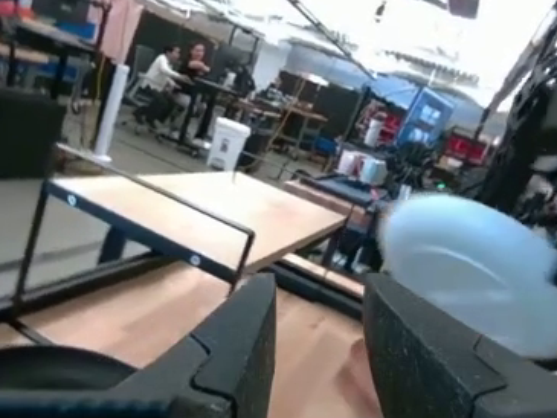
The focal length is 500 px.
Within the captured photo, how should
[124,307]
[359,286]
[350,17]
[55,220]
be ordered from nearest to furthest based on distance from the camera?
[124,307] < [359,286] < [55,220] < [350,17]

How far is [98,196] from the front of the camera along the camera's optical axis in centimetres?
43.8

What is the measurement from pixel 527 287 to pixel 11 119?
357.5cm

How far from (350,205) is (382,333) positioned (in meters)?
1.84

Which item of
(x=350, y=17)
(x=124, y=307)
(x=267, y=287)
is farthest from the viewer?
(x=350, y=17)

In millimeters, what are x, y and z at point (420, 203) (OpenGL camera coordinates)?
(119, 4, -414)

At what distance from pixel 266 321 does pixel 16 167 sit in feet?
12.61

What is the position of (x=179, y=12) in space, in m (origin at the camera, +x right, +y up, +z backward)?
(-1.013, 2.007, -5.051)

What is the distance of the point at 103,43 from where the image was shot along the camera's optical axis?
4.48m

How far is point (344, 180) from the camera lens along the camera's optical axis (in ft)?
7.92

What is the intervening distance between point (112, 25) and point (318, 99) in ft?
6.71

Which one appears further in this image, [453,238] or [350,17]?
[350,17]

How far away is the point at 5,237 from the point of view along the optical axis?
2615 millimetres

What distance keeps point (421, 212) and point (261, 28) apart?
4.97 meters

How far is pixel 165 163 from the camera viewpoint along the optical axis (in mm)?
4825

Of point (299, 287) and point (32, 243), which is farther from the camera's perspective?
point (299, 287)

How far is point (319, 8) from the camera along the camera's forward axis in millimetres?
4866

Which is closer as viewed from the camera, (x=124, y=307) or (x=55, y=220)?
(x=124, y=307)

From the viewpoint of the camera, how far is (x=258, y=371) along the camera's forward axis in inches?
2.96

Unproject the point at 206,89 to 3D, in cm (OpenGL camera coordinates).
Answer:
(-74.3, 124.6, -514.8)

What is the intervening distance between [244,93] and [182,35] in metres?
0.88

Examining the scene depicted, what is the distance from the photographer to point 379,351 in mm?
92

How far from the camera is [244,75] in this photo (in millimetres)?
5091
